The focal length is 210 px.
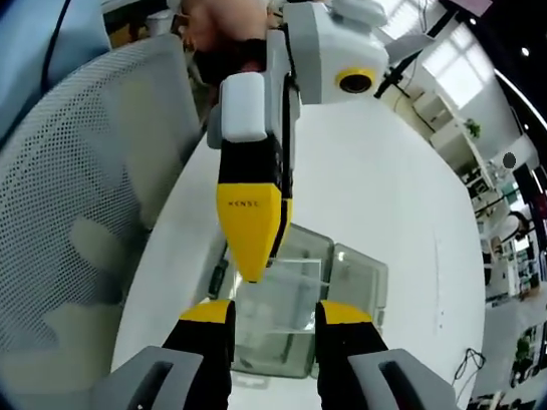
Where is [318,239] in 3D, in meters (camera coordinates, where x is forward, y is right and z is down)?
(0.232, 0.051, 0.038)

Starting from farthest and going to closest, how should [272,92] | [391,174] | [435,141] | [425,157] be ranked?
[435,141] → [425,157] → [391,174] → [272,92]

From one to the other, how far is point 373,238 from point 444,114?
460.2 cm

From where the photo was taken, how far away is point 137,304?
0.167 metres

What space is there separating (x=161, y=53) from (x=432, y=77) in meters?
4.992

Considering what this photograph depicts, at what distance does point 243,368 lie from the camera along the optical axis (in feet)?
0.485

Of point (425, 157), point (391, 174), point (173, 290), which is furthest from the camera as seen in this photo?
point (425, 157)

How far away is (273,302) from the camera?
223 millimetres

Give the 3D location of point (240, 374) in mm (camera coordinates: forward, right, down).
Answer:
(174, -37, 183)

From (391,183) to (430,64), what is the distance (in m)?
4.617

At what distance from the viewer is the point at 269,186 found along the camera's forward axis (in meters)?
0.090

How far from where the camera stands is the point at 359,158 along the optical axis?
0.405 meters

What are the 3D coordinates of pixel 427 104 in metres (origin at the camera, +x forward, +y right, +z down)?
(3.054, 3.045, -2.018)

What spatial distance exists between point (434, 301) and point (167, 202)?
21.28 inches

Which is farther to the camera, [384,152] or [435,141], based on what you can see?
[435,141]

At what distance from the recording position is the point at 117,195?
7.49 inches

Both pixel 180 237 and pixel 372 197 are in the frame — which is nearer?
pixel 180 237

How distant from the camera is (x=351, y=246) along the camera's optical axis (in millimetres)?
302

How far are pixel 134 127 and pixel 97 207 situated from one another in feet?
0.307

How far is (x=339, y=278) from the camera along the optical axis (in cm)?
23.9

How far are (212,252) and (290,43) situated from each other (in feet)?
0.680

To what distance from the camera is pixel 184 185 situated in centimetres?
24.1
